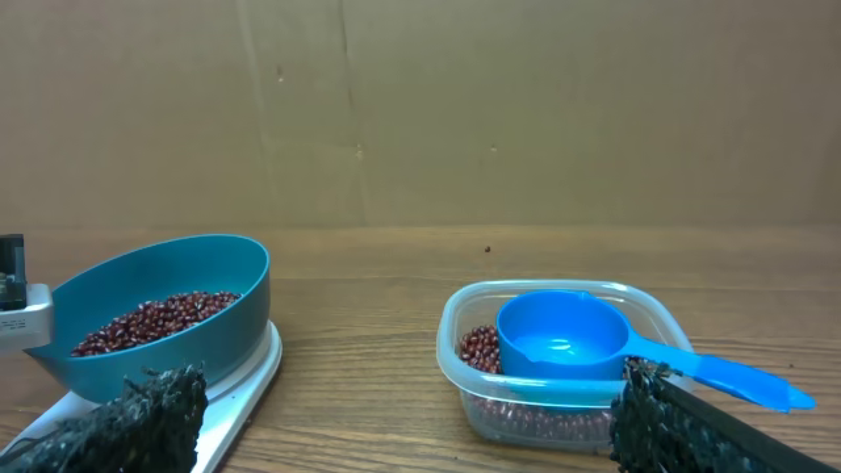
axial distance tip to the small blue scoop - 19 cm
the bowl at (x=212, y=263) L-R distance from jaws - 19 cm to the left
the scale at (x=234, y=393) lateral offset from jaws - 14 cm to the left
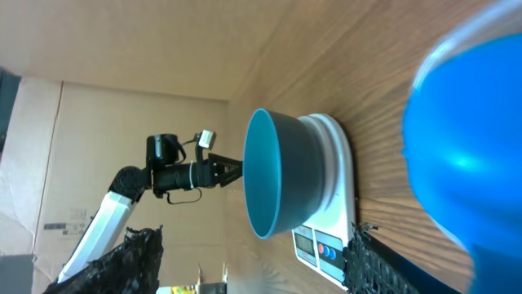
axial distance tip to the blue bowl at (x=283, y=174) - 16 cm
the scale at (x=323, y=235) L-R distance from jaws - 8 cm to the right
